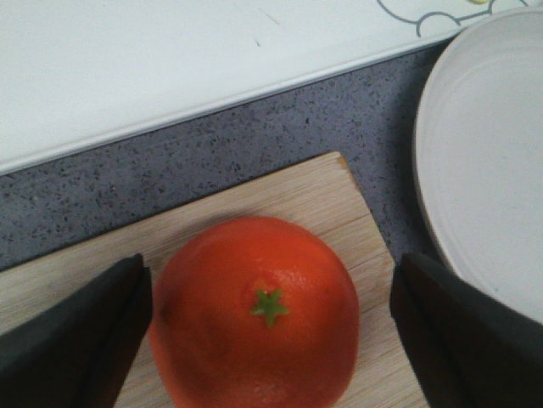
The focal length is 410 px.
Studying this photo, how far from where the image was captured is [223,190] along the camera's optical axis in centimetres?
20.0

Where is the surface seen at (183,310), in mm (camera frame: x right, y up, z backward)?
(-26, -37, -122)

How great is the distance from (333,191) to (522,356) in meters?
0.132

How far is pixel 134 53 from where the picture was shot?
8.16 inches

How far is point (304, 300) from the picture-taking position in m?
0.123

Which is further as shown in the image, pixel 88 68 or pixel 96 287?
pixel 88 68

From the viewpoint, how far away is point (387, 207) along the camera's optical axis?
0.215 metres

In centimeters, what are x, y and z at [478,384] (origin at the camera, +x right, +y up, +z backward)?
(3.7, -3.6, -7.5)

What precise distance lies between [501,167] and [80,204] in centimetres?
21.8

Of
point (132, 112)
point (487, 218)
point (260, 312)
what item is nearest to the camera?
point (260, 312)

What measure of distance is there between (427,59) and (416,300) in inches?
7.34

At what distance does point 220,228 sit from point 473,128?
0.545ft

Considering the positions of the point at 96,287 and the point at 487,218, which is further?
the point at 487,218

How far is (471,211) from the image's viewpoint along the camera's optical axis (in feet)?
0.725

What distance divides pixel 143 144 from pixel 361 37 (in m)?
0.134

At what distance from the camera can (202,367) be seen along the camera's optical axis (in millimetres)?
116

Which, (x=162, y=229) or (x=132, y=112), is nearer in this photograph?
(x=162, y=229)

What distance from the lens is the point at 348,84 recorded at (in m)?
0.231

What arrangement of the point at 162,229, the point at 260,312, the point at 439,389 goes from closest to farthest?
the point at 439,389
the point at 260,312
the point at 162,229

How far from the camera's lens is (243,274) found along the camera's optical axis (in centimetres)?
12.4

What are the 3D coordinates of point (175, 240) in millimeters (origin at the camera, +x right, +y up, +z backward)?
(-40, -23, -172)

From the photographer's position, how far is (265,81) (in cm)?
21.2

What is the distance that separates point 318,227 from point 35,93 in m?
0.143
